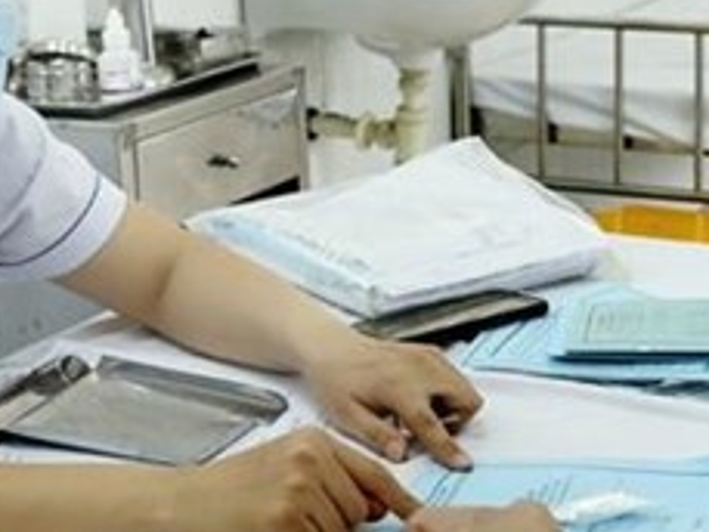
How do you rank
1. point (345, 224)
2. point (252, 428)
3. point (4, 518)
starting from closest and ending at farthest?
point (4, 518) < point (252, 428) < point (345, 224)

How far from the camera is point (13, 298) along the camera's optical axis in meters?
2.31

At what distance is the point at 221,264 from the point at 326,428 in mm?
252

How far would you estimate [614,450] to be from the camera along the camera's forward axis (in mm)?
1336

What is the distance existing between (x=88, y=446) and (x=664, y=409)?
0.42m

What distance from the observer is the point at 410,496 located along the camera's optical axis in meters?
1.24

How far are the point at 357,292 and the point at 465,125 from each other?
2.00 metres

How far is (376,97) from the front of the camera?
3403mm

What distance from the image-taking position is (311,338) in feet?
4.91

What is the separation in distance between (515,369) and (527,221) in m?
0.28

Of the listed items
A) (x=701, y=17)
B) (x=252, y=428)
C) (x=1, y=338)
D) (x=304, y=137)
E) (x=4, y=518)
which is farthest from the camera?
(x=701, y=17)

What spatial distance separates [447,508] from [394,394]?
0.23 m

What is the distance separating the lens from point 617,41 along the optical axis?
10.7 ft

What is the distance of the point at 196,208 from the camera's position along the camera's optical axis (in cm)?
250

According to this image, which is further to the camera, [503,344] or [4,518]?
[503,344]

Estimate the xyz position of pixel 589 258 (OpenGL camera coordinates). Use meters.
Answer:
(0.21, 0.01, -1.71)

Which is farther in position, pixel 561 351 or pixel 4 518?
pixel 561 351

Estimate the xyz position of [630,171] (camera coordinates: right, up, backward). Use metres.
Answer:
(0.53, 0.18, -3.61)

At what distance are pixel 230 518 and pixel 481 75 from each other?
2557mm

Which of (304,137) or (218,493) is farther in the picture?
(304,137)

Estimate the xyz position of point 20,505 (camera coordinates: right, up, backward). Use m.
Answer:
(-0.21, -0.15, -1.18)

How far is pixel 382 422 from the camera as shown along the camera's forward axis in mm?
1383

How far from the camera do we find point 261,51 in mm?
2889
